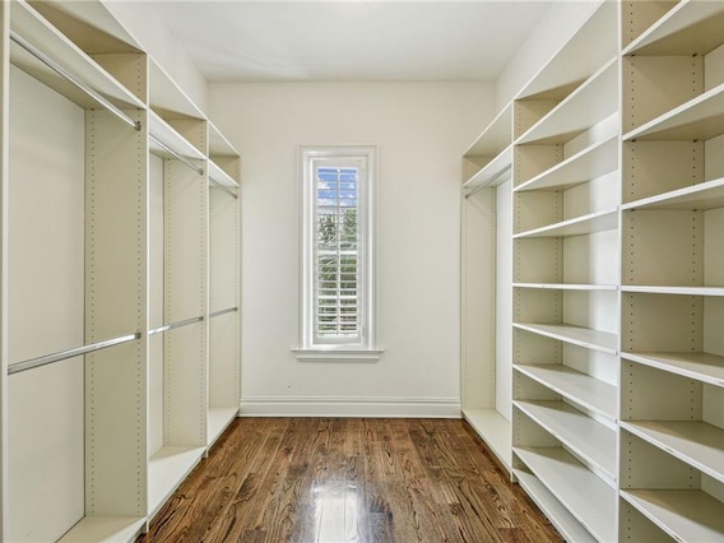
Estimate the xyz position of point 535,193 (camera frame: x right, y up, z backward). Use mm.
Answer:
(1039, 470, -2674)

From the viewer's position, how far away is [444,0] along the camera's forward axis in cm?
270

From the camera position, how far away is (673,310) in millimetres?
1593

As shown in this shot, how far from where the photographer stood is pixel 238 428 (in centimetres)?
345

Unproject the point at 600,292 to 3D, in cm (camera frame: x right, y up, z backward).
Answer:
(127, -11, -239)

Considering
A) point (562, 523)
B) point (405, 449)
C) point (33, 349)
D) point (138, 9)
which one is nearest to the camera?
point (33, 349)

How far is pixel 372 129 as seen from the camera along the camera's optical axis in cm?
378

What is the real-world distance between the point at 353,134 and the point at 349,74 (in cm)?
47

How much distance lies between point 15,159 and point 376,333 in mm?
2760

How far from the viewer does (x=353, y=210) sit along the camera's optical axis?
385cm

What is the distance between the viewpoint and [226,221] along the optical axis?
3709 mm

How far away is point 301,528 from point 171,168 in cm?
230

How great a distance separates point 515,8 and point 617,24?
1.32 meters

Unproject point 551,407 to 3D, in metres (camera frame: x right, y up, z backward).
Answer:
(1.09, -0.78, -2.57)

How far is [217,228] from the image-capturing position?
3710 millimetres

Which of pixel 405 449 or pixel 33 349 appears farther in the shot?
pixel 405 449

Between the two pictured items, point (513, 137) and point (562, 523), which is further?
point (513, 137)

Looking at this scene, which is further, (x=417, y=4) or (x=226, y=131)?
(x=226, y=131)

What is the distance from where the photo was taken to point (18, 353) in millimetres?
1649

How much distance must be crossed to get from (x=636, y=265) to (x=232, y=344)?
119 inches

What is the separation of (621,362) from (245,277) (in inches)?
115

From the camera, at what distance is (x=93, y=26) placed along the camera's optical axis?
1.73m

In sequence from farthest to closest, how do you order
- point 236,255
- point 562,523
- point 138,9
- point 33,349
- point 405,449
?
1. point 236,255
2. point 405,449
3. point 138,9
4. point 562,523
5. point 33,349
